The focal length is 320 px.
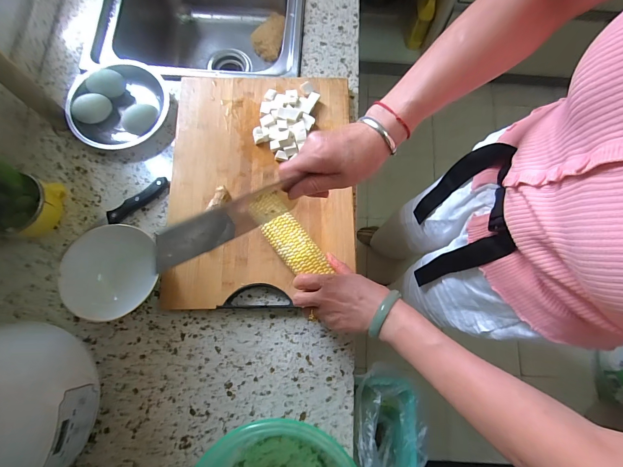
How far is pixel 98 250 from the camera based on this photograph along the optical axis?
444mm

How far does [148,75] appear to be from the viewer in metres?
0.556

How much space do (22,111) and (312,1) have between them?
563 mm

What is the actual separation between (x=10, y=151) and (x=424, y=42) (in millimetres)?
1506

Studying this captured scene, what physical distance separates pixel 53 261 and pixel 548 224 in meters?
0.654

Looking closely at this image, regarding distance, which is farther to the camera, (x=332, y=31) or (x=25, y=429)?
(x=332, y=31)

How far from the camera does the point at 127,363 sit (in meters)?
0.464

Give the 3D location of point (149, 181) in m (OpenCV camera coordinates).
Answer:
(-0.272, -0.088, 0.528)

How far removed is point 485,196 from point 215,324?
0.421 metres

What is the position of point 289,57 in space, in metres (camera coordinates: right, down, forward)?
(-0.040, -0.329, 0.588)

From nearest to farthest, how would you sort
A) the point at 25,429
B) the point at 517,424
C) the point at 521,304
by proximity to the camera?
the point at 517,424
the point at 25,429
the point at 521,304

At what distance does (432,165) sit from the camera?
4.334 feet

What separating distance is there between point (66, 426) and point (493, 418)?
1.495 feet

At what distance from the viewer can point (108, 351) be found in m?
0.467

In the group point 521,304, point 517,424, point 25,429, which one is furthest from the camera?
point 521,304

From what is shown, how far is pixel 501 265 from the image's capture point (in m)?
0.385

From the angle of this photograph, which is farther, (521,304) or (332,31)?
(332,31)

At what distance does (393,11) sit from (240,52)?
93.7cm

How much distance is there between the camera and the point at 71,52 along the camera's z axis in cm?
58.2

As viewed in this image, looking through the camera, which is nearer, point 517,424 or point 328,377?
point 517,424

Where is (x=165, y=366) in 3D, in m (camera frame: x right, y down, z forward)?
(-0.215, 0.197, 0.465)

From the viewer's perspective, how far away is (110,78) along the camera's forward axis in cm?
53.7

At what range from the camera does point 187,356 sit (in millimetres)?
469
